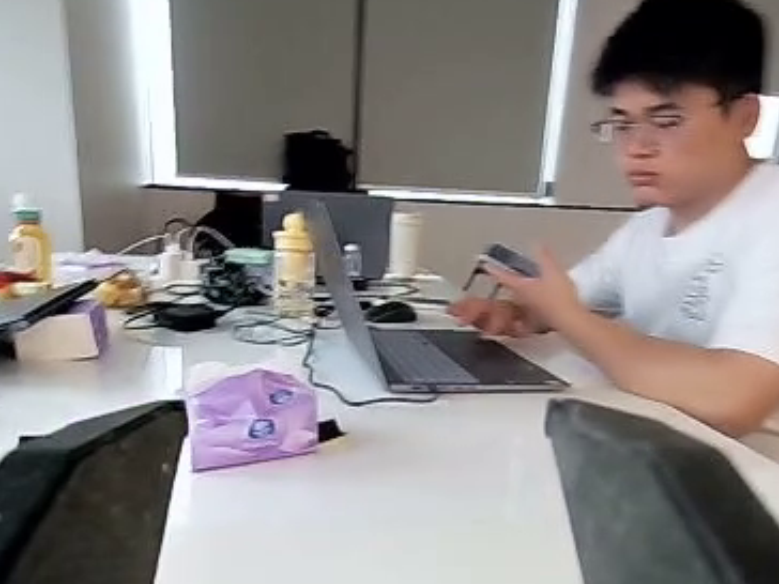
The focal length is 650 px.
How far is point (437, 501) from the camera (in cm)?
50.2
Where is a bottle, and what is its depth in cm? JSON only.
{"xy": [28, 242], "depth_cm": 113.3}
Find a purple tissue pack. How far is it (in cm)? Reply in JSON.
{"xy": [257, 413], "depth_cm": 54.0}
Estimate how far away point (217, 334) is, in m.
1.009
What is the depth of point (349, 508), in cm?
48.7
